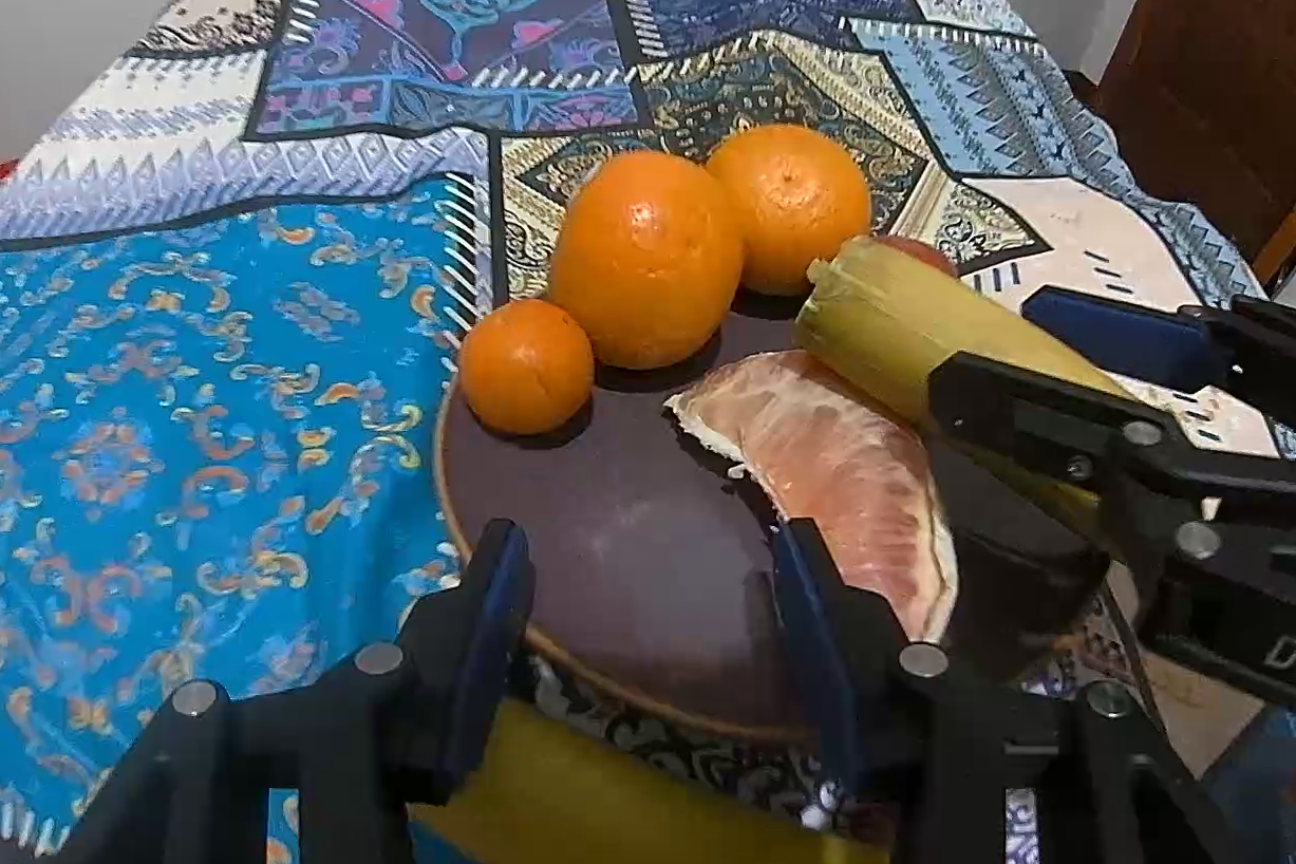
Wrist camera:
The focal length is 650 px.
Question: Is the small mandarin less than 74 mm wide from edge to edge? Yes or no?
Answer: yes

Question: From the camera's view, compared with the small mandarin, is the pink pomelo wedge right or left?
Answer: right

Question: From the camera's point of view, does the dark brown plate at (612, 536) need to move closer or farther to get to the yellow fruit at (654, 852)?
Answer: closer

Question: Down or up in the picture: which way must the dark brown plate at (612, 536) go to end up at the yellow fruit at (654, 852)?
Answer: down

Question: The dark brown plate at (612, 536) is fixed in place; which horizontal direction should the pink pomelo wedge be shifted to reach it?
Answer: left

